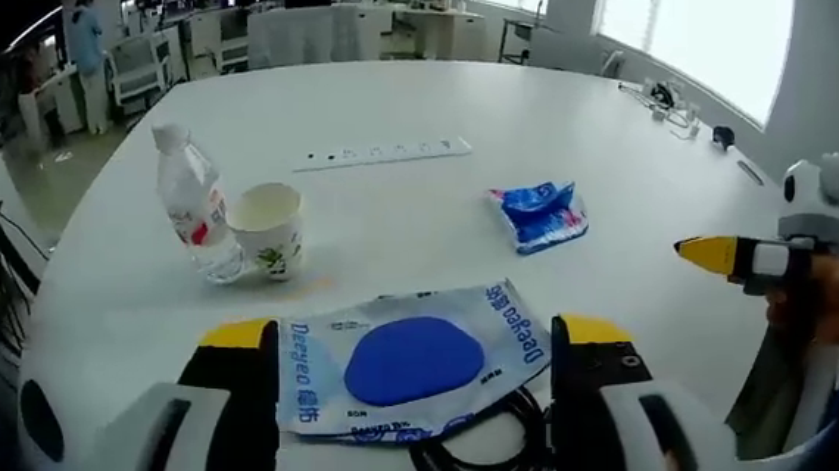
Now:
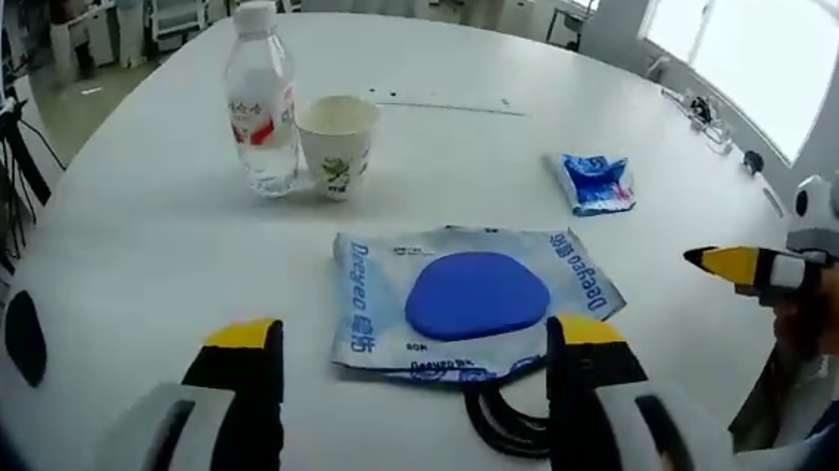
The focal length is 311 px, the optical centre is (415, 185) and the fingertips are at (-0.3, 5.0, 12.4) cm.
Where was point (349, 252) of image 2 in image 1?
[290, 333]
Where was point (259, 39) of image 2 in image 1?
[178, 151]
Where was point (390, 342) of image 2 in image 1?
[333, 411]
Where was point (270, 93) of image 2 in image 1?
[197, 200]
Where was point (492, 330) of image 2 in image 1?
[427, 392]
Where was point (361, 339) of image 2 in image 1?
[308, 410]
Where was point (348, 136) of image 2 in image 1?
[271, 229]
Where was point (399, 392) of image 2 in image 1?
[349, 452]
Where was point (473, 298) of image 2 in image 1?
[406, 364]
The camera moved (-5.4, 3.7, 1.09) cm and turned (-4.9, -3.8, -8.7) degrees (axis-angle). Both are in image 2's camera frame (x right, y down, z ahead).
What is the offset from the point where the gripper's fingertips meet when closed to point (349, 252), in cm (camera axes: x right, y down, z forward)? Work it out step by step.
Match in image 1: (290, 333)
Lens distortion: too large to triangulate
Estimated depth ≈ 22.2 cm
Right of the camera ≈ -4.8 cm
Down from the camera ≈ 5.0 cm
From the fingertips = (right, down, depth) - fingertips = (-4.8, 5.0, 22.2) - (-0.3, 5.0, 12.4) = (-4.5, 0.0, 9.8) cm
Would closing now pinch that exact spot? no
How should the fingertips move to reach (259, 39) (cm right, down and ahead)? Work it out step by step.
Match in image 1: (178, 151)
Lens distortion: too large to triangulate
Estimated depth ≈ 18.7 cm
Right of the camera ≈ -11.2 cm
Down from the camera ≈ -10.6 cm
From the fingertips = (right, down, depth) - fingertips = (-11.2, -10.6, 18.7) - (-0.3, 5.0, 12.4) = (-10.9, -15.6, 6.3) cm
Would closing now pinch that exact spot? no
